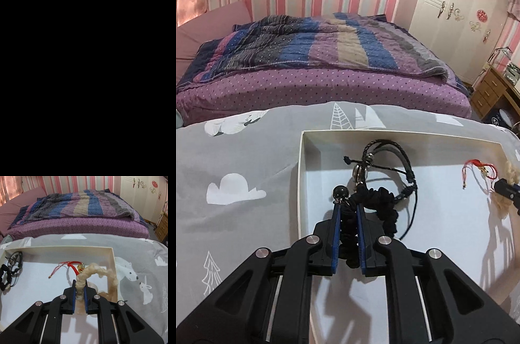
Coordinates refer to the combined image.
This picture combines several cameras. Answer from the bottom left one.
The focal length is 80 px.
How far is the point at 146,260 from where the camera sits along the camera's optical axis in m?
0.167

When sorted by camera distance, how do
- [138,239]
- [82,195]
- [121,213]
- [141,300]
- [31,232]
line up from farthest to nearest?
[82,195] > [31,232] > [121,213] > [138,239] > [141,300]

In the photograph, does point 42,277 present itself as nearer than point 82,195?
Yes

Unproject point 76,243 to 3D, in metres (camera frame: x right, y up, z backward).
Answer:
(-0.018, 0.042, -0.201)

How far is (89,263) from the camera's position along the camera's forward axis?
0.168 metres

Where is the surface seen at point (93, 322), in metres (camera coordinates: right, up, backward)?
(0.019, -0.111, -0.108)

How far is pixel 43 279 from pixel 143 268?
0.235m

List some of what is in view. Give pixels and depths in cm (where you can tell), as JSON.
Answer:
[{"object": "bed", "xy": [78, 227], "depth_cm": 76.5}, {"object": "striped blanket", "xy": [78, 202], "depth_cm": 95.3}, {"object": "small gold charm", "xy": [80, 267], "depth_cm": 16.5}, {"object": "fluffy cream scrunchie", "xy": [99, 271], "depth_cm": 10.6}, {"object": "red string bracelet", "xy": [70, 265]}]

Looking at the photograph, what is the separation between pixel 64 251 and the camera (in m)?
0.161

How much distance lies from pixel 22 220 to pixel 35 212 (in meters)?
0.253

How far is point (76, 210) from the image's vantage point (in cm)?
77.3

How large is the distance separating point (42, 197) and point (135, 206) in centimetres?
270.2

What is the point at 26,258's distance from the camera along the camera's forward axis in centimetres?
17.7

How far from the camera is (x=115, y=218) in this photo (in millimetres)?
716

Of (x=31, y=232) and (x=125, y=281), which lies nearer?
(x=125, y=281)

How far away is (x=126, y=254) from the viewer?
0.179 meters

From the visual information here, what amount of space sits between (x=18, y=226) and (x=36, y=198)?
133.1 cm

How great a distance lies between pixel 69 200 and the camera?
3.408 feet
